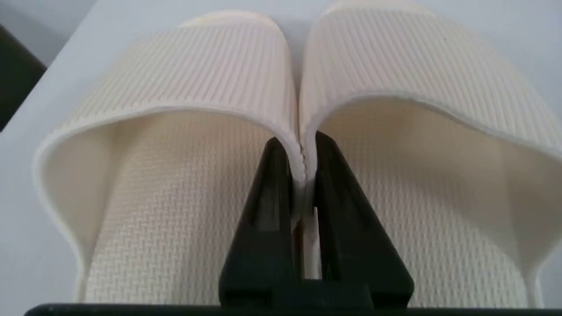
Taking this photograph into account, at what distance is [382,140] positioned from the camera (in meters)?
0.165

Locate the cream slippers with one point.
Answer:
[176,140]

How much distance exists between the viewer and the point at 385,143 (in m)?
0.166

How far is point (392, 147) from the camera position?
0.545 ft

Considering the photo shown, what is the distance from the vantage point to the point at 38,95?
0.216 m

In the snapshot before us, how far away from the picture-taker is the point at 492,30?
0.584ft
